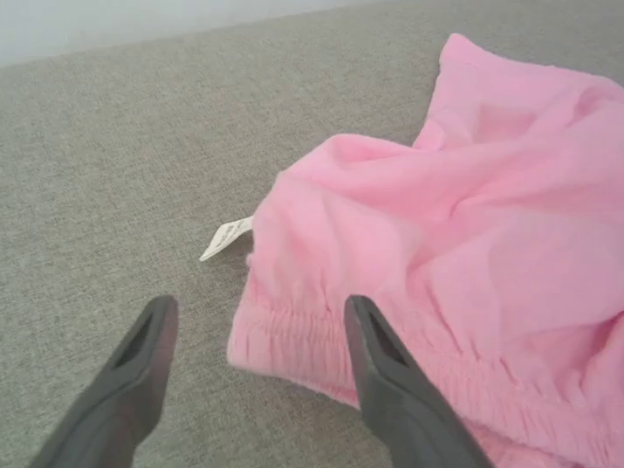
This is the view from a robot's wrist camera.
Compare the depth of point (360, 193) and point (556, 430). Which is farther?
=> Point (360, 193)
Depth ordering question: point (408, 191) in front of point (36, 74) relative to the camera? Yes or no?
=> Yes
what depth is point (234, 261) at
Measure in millimeters. A rough figure will do.
=> Roughly 175 mm
Let me know the depth of point (415, 203). Measure in millimeters. A rough figure will do.
=> Roughly 180 mm
What's the camera's distance to point (365, 276)? Measure in millimeters. A rough figure will do.
=> Roughly 145 mm
